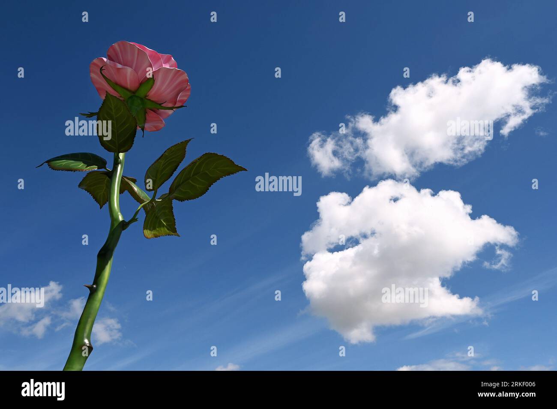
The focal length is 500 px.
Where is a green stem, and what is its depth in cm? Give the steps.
Position in the image: (100, 273)
Endpoints: (76, 369), (124, 153)
Size in pixels = sqrt((124 - 76)^2 + (369 - 153)^2) = 221 px
True size: about 197.8 cm
Depth = focal length * true size / size in pixels = 500 * 197.8 / 221 = 447.5 cm
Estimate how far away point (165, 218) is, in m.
5.061
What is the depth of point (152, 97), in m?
5.579
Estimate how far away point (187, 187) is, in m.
5.314
